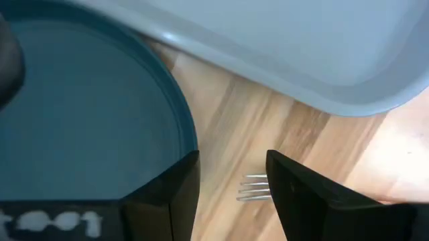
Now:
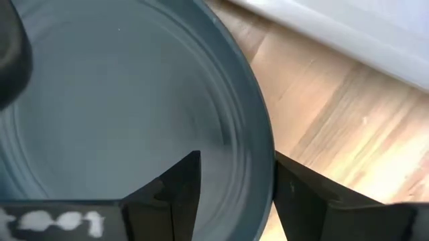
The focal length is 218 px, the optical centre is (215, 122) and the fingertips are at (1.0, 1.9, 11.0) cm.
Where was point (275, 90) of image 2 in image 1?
[189, 90]
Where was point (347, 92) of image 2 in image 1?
[232, 92]
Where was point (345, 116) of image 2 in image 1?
[234, 106]
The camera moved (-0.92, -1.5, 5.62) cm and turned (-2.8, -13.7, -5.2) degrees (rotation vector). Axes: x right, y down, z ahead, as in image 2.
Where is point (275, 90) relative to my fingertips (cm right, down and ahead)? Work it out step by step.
Match in image 1: (189, 90)
Lens distortion: small
Corrected for the turn = (189, 90) rotated by (2.8, 13.7, 5.2) degrees = (245, 79)
Parallax in x = 245 − 275 = -30 px
Pixels from centre = 245 − 215 = 30 px
Depth = (focal length × move right − pixels from centre × move ahead) / parallax = (218 × (-0.92) − 30 × 5.62) / (-30) = (-200.56 − 168.6) / (-30) = -369.16 / (-30) = 12.3 cm
Right of the camera = (x − centre x) × depth / focal length = (275 − 215) × 12.3 / 218 = 3.4 cm
Down from the camera = (y − centre y) × depth / focal length = (90 − 122) × 12.3 / 218 = -1.8 cm
Offset = (right, down, depth) − fingertips = (3.4, -1.8, 12.3) − (1.0, 1.9, 11.0) = (2.4, -3.7, 1.3) cm
Between the fingers? no
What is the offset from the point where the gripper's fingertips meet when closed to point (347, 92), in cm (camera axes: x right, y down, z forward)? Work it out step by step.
Match in image 1: (232, 92)
Lens distortion: small
Corrected for the turn = (232, 92) rotated by (2.8, 13.7, 5.2) degrees = (290, 83)
Parallax in x = 290 − 347 = -57 px
Pixels from centre = 290 − 215 = 75 px
Depth = (focal length × move right − pixels from centre × move ahead) / parallax = (218 × (-0.92) − 75 × 5.62) / (-57) = (-200.56 − 421.5) / (-57) = -622.06 / (-57) = 10.9 cm
Right of the camera = (x − centre x) × depth / focal length = (347 − 215) × 10.9 / 218 = 6.6 cm
Down from the camera = (y − centre y) × depth / focal length = (92 − 122) × 10.9 / 218 = -1.5 cm
Offset = (right, down, depth) − fingertips = (6.6, -1.5, 10.9) − (1.0, 1.9, 11.0) = (5.6, -3.4, -0.1) cm
Between the fingers? no
